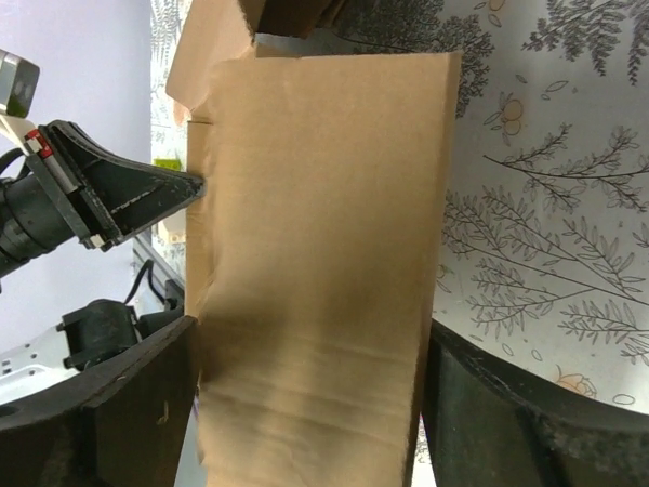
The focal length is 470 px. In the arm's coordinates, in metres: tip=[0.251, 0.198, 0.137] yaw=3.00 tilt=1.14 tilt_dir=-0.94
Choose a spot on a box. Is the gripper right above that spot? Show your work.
Box: pixel (320, 132)
Where the gripper would land: (304, 322)
Offset right in the picture ≈ 0.025 m
Offset up in the picture ≈ 0.056 m
Picture right, in the arm's axes = (cos(yaw), sin(yaw)) = (cos(3.00), sin(3.00)) = (-0.990, 0.141)
Picture up, in the arm's axes = (-sin(yaw), cos(yaw)) = (-0.141, -0.990)
Move = offset right * picture right + offset up * picture up = 0.025 * (-0.990, 0.141) + 0.056 * (-0.141, -0.990) = (-0.033, -0.052) m
Goal = tip + move = (0.251, 0.198) + (-0.033, -0.052) = (0.218, 0.146) m
Distance to move = sqrt((-0.033)^2 + (-0.052)^2) = 0.062 m
Lined up (within 0.02 m)? 0.062 >= 0.02, so no
